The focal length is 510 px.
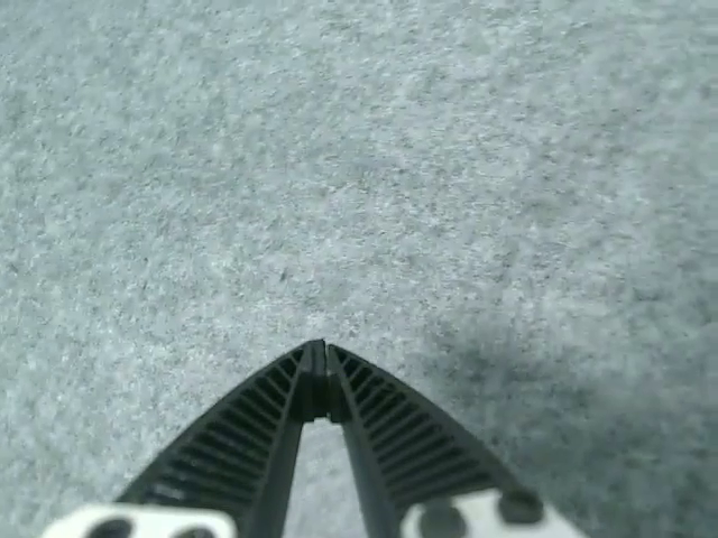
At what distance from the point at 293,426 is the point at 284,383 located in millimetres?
11

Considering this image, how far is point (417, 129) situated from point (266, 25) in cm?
10.2

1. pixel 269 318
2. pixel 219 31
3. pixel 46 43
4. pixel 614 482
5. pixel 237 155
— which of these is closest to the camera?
pixel 614 482

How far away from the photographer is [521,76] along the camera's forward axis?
19.7 centimetres

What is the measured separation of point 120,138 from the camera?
25.0 cm

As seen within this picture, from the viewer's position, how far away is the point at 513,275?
0.17m

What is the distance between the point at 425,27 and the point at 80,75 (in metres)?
0.19

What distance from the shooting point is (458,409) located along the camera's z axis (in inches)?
6.45

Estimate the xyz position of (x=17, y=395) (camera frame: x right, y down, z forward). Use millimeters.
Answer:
(-145, 54, 217)

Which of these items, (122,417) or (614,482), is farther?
(122,417)

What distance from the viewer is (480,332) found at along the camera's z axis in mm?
170

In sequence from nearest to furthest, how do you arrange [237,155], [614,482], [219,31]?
[614,482] → [237,155] → [219,31]

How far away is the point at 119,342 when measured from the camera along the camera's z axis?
211mm

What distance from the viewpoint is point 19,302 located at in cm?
23.5

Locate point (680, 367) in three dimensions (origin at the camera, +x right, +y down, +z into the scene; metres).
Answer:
(0.096, 0.029, 0.150)

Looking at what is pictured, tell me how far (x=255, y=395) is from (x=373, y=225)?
10.2 centimetres

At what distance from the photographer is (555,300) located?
6.55 inches

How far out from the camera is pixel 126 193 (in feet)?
0.78

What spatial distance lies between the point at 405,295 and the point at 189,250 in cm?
9.7

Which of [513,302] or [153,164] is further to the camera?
[153,164]

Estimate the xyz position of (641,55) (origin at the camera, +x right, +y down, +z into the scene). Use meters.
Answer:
(0.104, -0.078, 0.186)

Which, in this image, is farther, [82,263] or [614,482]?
[82,263]

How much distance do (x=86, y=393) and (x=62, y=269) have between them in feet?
0.20
